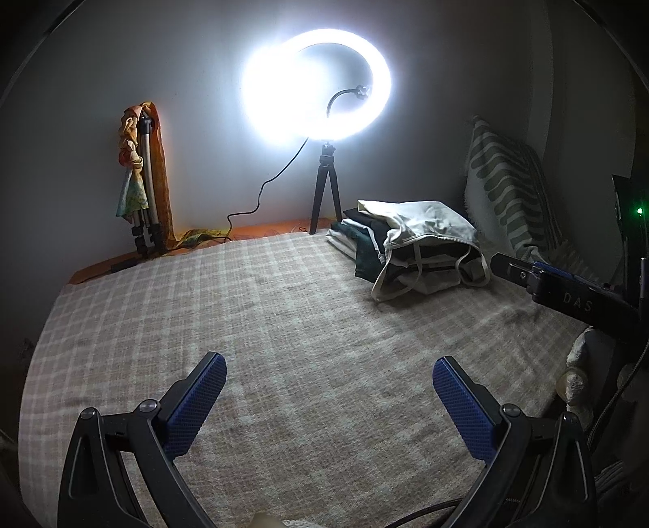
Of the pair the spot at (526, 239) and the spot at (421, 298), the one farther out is the spot at (526, 239).
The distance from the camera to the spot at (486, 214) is 677 millimeters.
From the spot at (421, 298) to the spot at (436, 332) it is 76 millimeters.
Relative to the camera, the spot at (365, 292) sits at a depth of 396 millimeters.
